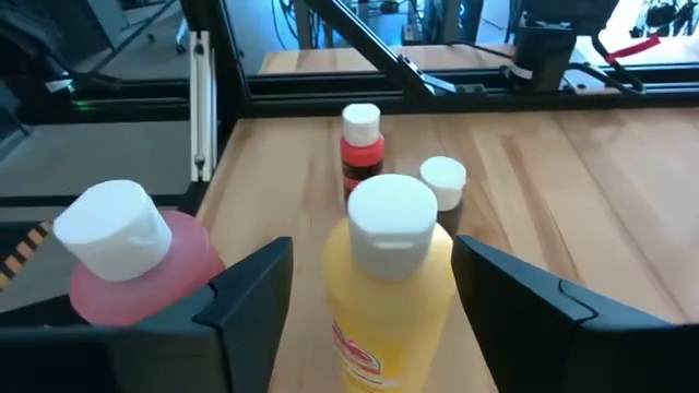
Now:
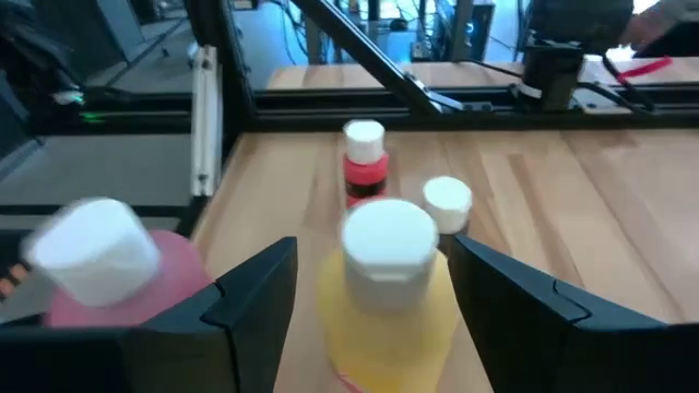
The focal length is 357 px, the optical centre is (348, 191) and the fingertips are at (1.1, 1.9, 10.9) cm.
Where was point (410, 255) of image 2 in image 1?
[413, 225]
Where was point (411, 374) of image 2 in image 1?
[412, 341]
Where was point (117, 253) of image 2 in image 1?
[135, 230]
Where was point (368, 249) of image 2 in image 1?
[374, 220]
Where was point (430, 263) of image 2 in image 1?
[430, 233]
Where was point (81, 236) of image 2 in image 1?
[100, 213]
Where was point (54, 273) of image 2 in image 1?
[73, 249]
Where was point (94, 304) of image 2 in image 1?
[114, 278]
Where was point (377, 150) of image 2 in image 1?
[374, 132]
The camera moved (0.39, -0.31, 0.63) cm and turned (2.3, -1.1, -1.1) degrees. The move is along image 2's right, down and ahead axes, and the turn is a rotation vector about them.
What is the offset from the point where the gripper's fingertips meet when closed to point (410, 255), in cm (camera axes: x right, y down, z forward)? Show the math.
Same point in image 1: (413, 225)
Lens distortion: small
With the camera's turn undone = (413, 225) rotated by (-2.3, 1.1, 1.1) degrees = (420, 241)
Parallax in y = 241 - 255 = -14 px
Pixels from centre = 241 - 191 = 50 px
Depth = (focal length * move down - pixels from centre * move ahead) / parallax = (357 * (-0.31) - 50 * 0.63) / (-14) = (-110.67 - 31.5) / (-14) = -142.17 / (-14) = 10.2 cm
Right of the camera = (x - centre x) * depth / focal length = (410 - 348) * 10.2 / 357 = 1.8 cm
Down from the camera = (y - centre y) * depth / focal length = (255 - 191) * 10.2 / 357 = 1.8 cm
From the fingertips = (right, down, depth) - fingertips = (1.8, 1.8, 10.2) - (1.1, 1.9, 10.9) = (0.7, -0.1, -0.7) cm
Between the fingers? yes
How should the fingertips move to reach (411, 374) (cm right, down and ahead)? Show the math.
Same point in image 1: (412, 341)
Lens distortion: small, but the point shifts too little to triangulate reliably
Estimated depth ≈ 10.9 cm
Right of the camera = (x - centre x) * depth / focal length = (411 - 348) * 10.9 / 357 = 1.9 cm
Down from the camera = (y - centre y) * depth / focal length = (374 - 191) * 10.9 / 357 = 5.6 cm
From the fingertips = (right, down, depth) - fingertips = (1.9, 5.6, 10.9) - (1.1, 1.9, 10.9) = (0.8, 3.7, 0.0) cm
Between the fingers? no
